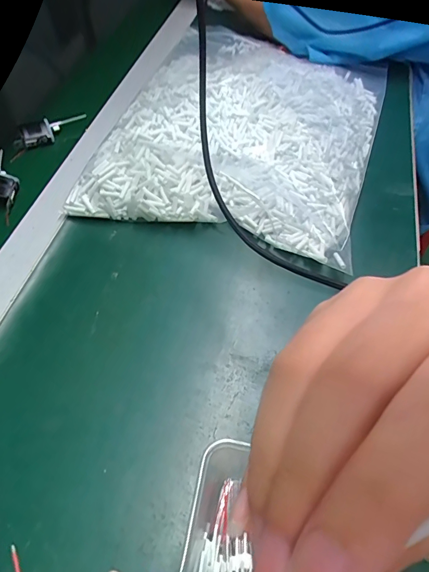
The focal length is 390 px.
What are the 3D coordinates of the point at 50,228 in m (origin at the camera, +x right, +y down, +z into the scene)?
(-0.185, -0.064, 0.443)

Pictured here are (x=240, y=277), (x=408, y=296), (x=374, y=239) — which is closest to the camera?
(x=408, y=296)

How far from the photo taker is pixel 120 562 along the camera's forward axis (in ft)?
0.896

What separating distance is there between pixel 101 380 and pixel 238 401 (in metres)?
0.123

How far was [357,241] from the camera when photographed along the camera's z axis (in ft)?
1.461

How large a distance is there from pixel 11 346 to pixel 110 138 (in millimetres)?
262

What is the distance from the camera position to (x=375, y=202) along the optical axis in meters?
0.464

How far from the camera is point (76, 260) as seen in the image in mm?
422

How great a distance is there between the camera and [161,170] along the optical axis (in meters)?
0.449

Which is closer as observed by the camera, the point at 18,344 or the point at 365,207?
the point at 18,344

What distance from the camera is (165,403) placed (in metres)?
0.336

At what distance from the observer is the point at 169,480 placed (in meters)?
0.304

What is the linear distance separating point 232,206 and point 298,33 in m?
0.353

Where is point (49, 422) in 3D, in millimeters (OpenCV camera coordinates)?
(-139, 115, 331)

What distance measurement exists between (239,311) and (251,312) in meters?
0.012

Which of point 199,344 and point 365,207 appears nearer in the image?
point 199,344

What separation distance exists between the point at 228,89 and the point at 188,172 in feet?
0.483

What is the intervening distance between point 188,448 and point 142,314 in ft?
0.438

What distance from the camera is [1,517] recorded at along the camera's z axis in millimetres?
291

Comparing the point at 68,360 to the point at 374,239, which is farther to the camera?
the point at 374,239

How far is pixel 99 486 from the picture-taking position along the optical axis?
0.988 feet

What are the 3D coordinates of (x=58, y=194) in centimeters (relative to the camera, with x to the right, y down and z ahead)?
(-18.3, -10.7, 46.3)

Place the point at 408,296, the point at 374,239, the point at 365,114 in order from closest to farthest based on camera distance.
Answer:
the point at 408,296 < the point at 374,239 < the point at 365,114
